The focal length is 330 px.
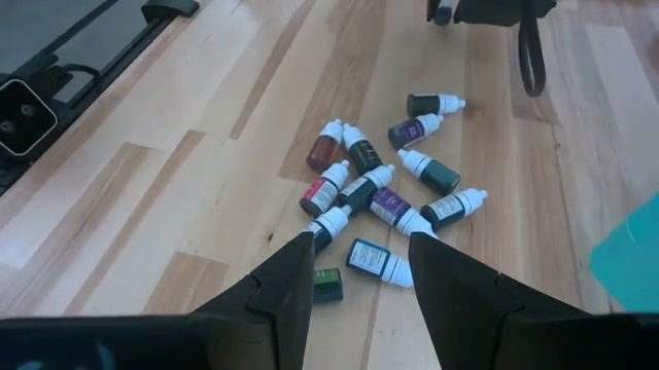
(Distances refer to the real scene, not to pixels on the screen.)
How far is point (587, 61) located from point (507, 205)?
0.221 meters

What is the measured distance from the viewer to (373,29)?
367 mm

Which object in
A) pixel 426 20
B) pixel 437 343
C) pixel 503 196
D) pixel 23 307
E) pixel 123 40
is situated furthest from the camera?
pixel 426 20

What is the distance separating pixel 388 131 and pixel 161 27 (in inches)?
11.12

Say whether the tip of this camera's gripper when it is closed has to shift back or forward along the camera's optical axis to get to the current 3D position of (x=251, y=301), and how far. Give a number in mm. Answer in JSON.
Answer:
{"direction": "back", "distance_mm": 46}

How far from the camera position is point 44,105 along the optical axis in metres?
0.253

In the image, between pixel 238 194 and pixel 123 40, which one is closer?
pixel 238 194

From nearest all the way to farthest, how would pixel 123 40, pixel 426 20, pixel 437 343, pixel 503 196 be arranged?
pixel 437 343
pixel 503 196
pixel 123 40
pixel 426 20

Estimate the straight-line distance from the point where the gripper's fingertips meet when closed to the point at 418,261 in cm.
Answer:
2.0

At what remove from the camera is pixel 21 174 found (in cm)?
24.8

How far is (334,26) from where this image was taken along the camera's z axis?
0.369 m

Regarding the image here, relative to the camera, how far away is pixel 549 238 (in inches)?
8.91

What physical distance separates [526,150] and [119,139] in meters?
0.331

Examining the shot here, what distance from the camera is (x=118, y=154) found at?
26.1 centimetres

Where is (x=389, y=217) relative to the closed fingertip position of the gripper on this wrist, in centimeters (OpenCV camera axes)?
(2.8, 0.1, 11.0)

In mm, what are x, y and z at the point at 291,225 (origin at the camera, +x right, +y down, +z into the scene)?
(-26, 26, 229)

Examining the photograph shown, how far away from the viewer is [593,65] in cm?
33.7

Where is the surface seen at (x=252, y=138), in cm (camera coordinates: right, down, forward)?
(-6.3, -4.0, 27.3)

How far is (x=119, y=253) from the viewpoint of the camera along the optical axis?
215 millimetres

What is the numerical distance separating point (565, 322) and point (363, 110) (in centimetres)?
26.3

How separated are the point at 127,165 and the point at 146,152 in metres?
0.017

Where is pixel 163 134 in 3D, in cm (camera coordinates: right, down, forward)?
(-13.7, -4.4, 27.4)

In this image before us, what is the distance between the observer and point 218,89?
0.306 metres

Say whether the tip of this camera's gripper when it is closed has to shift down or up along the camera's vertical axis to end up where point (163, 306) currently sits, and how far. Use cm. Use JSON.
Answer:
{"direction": "down", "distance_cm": 5.3}

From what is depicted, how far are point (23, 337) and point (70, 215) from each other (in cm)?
24.3

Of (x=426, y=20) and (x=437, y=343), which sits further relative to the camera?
(x=426, y=20)
